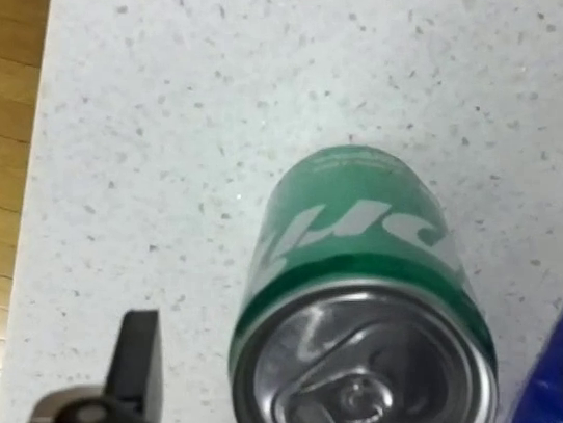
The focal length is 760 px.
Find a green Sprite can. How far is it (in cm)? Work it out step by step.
Position in the image: (362, 348)
Edge pixels: (234, 332), (479, 312)
Size in the image = sqrt((479 - 234)^2 + (332 - 312)^2) = 246 px
True size ≈ 5.0 cm
Distance = focal length * true size / size in the image = 760 * 5.0 / 246 = 15.4 cm
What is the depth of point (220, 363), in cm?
27.6
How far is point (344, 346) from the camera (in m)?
0.152
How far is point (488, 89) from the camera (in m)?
0.231
